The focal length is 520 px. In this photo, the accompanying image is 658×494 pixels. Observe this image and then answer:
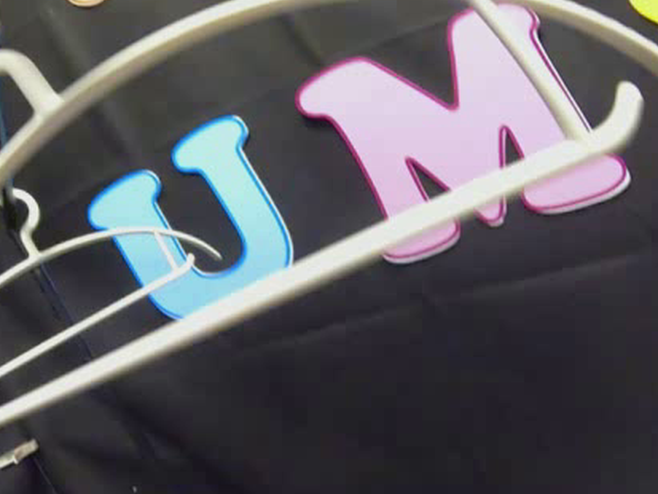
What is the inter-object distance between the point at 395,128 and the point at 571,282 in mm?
329

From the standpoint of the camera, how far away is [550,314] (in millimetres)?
676

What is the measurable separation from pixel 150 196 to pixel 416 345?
0.502 metres

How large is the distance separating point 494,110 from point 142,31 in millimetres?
526

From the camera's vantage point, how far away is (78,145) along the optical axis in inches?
31.79

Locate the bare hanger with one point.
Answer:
(263, 137)

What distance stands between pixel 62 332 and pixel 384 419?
25.19 inches

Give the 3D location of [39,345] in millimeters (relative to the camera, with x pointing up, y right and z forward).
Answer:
(-211, -582, 894)

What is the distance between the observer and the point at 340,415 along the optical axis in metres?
0.809

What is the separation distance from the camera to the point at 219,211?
810mm

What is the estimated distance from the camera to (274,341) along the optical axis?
0.804 m

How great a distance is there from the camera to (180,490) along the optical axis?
877mm

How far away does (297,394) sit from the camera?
81.6 cm

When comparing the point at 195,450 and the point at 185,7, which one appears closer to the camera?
the point at 185,7

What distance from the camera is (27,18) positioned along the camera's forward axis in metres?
0.737

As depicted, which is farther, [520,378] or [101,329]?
[101,329]

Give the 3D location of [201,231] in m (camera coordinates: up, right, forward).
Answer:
(0.031, -0.205, 0.820)
